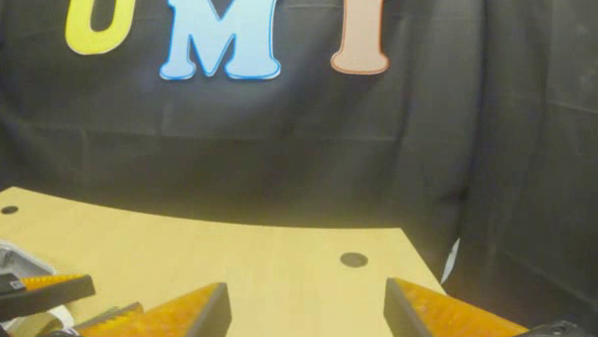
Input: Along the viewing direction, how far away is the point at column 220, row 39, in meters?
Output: approximately 0.75 m
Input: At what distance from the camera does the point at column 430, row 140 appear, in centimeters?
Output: approximately 79 cm
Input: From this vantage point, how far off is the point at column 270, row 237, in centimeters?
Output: approximately 70 cm
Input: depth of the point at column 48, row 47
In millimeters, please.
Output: approximately 755 mm
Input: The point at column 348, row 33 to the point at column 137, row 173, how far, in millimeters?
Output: approximately 737 mm
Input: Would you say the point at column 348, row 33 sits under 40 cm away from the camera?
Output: no
